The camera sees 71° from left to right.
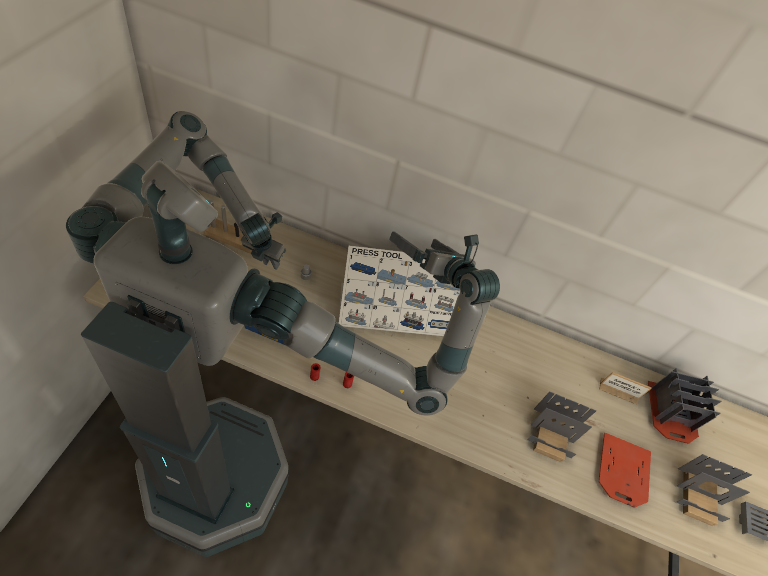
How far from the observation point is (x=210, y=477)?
1720 mm

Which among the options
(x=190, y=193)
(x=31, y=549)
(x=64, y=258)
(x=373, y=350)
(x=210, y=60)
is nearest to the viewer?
(x=190, y=193)

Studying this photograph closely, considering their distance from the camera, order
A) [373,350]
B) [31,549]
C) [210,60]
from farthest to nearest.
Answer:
[31,549], [210,60], [373,350]

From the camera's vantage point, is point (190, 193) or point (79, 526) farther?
point (79, 526)

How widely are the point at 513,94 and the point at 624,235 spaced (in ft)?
1.839

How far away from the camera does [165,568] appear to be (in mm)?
2132

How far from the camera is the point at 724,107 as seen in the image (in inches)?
50.18

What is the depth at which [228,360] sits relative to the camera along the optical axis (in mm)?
1780

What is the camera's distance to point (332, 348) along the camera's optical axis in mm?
1247

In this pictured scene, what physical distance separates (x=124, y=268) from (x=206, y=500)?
1015 mm

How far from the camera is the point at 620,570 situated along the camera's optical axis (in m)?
2.410

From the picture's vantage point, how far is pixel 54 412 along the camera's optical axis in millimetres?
2149

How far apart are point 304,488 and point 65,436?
1037 mm

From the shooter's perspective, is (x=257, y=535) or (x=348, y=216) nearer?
(x=348, y=216)

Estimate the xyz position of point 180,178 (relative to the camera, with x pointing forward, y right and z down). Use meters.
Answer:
(1.055, -0.397, -0.214)

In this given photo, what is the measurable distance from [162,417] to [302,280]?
0.778 m

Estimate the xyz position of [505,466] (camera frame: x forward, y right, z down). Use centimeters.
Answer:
(170.4, 38.3, 56.3)

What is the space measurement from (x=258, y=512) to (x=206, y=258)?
1.284 meters

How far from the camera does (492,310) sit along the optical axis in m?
2.063

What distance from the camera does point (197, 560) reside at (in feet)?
7.107

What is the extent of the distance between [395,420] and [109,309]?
925mm

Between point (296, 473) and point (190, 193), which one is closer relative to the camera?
point (190, 193)

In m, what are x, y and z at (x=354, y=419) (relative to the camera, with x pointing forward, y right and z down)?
(2.624, -0.143, 0.638)
